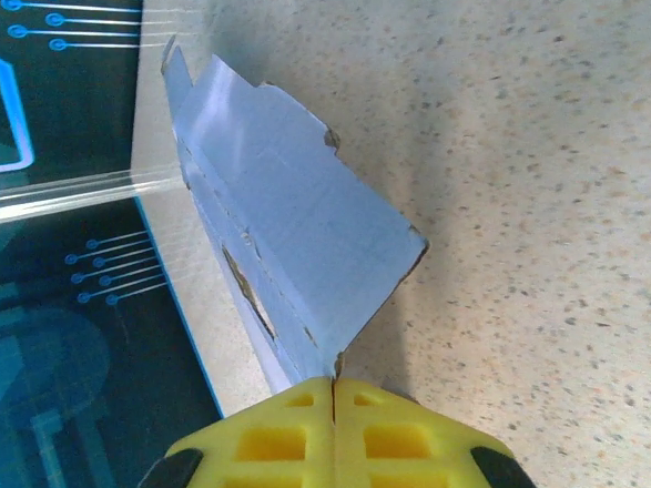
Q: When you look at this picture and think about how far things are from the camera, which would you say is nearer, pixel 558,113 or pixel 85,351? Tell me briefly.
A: Looks like pixel 558,113.
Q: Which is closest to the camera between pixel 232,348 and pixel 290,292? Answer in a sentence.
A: Pixel 290,292 is closer to the camera.
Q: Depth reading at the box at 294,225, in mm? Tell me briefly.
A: 111 millimetres or so.
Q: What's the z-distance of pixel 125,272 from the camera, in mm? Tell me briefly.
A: Somewhere near 780 millimetres.
